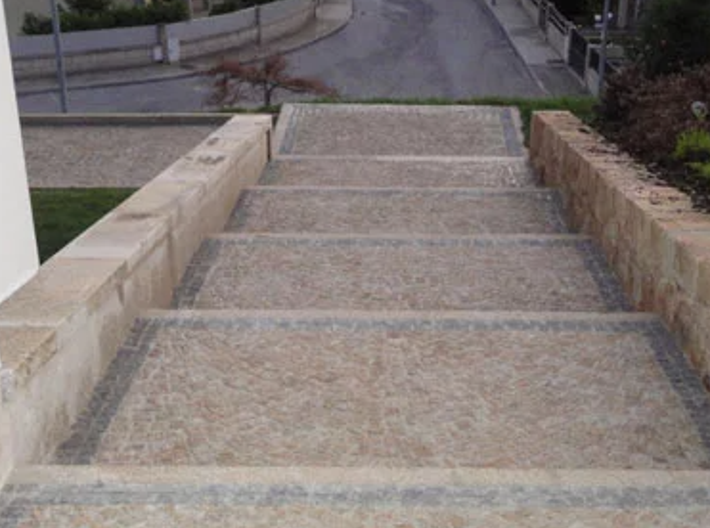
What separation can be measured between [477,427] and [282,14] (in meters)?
37.0

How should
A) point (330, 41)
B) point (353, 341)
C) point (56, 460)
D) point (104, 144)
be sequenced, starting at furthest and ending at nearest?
point (330, 41) → point (104, 144) → point (353, 341) → point (56, 460)

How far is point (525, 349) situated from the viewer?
7251 millimetres

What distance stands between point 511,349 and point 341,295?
2.19m

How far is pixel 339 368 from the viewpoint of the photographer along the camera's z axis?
6968 millimetres

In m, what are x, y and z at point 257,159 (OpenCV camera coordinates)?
(-1.37, -1.46, 14.92)

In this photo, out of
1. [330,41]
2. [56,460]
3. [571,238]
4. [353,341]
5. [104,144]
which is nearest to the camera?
[56,460]

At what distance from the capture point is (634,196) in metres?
8.79

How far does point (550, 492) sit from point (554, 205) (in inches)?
325

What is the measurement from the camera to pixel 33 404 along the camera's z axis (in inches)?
217

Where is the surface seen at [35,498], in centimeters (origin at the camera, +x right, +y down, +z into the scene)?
(-149, 110, 491)

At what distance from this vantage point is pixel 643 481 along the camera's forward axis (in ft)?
16.2

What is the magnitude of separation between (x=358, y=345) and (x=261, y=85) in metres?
25.0

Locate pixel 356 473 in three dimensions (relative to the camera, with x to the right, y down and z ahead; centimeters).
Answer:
(1, 101, 504)

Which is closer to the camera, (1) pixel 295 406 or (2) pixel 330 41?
(1) pixel 295 406

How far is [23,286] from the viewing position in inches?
267

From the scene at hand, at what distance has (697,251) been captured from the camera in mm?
6834

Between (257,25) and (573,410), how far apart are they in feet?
115

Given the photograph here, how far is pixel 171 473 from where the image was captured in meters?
5.04

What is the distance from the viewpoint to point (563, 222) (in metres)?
12.2

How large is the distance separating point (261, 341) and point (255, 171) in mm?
7592

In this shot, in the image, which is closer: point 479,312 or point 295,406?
point 295,406
